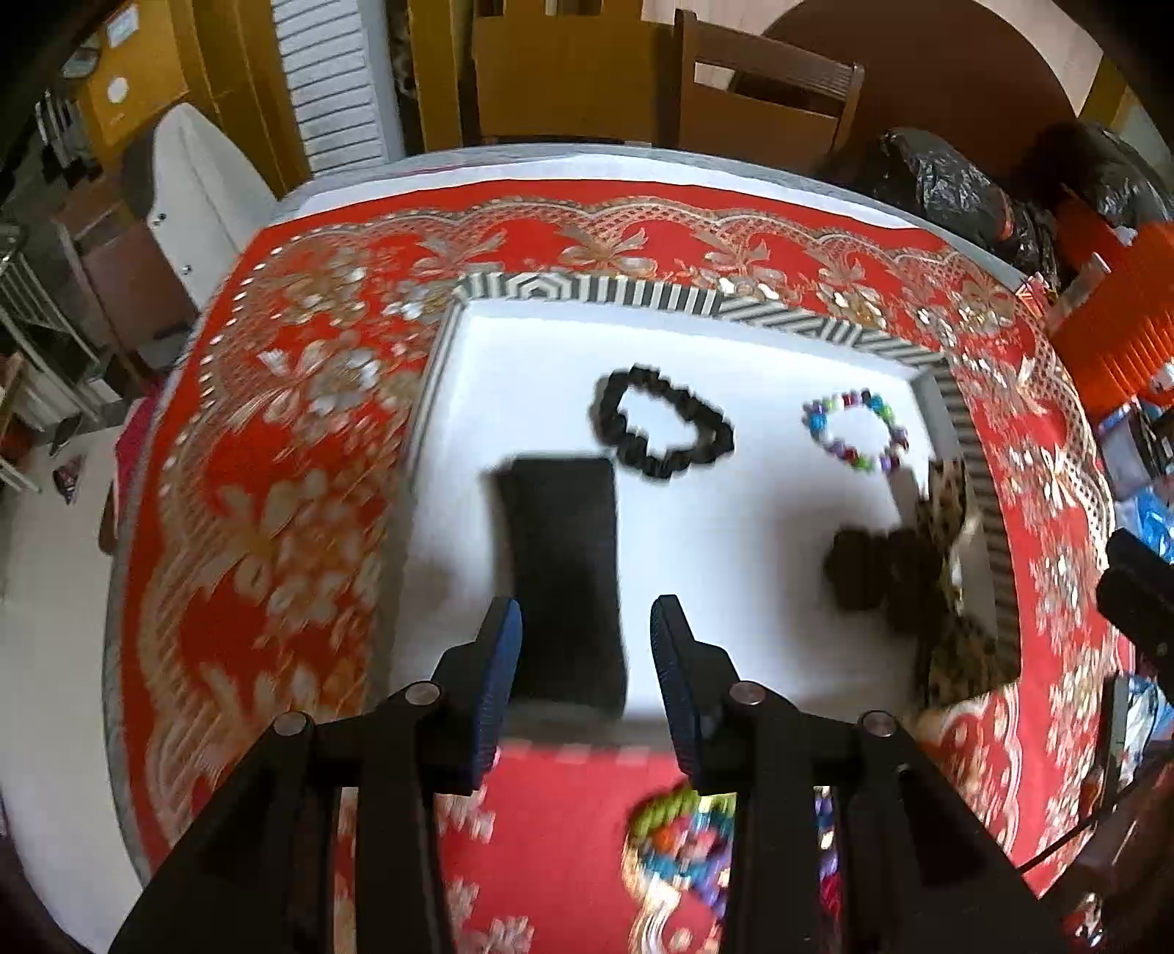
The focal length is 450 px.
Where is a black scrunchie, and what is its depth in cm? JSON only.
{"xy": [715, 442], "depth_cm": 22.2}
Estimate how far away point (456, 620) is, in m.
0.19
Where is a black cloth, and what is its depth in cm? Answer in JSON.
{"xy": [560, 501], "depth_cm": 18.8}
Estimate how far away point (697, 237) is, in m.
0.32
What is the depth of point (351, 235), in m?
0.30
